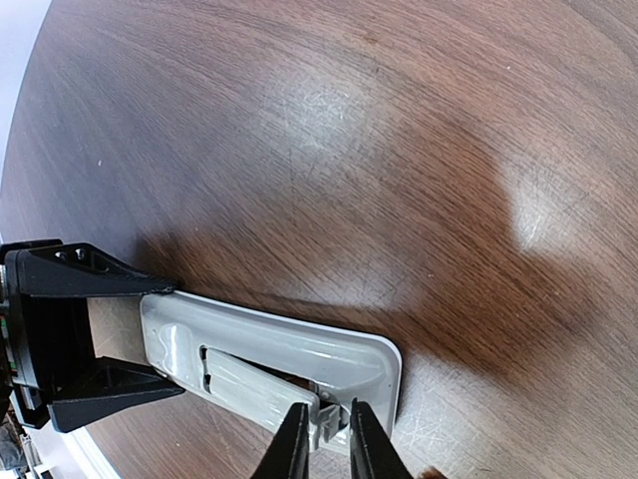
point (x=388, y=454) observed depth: 6.3cm.
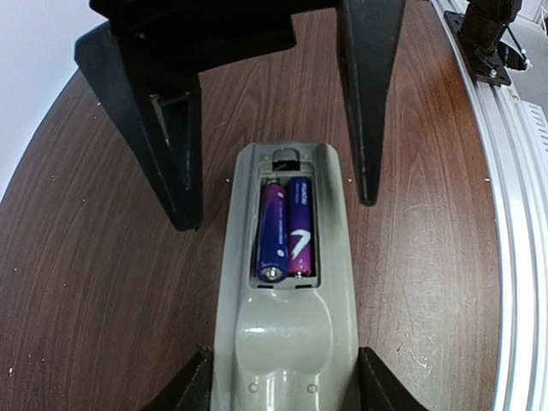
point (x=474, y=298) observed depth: 20.8cm.
